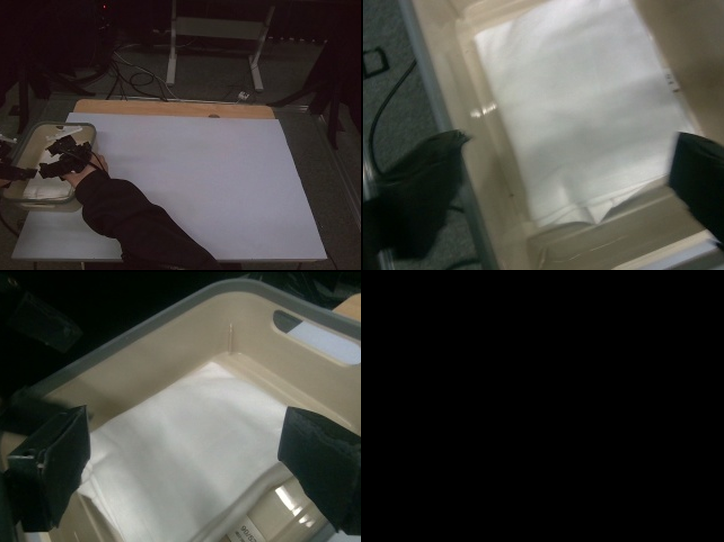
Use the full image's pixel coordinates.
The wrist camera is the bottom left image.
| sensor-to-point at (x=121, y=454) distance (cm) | 21.0 |
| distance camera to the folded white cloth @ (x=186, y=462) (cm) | 19.6 |
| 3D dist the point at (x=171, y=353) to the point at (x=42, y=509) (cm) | 21.4 |
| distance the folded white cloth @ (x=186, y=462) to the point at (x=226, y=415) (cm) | 5.3 |
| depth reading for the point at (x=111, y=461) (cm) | 20.8 |
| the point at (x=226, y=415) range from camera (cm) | 21.4 |
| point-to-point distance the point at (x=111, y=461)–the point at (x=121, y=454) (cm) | 1.0 |
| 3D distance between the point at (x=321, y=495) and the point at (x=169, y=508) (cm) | 12.1 |
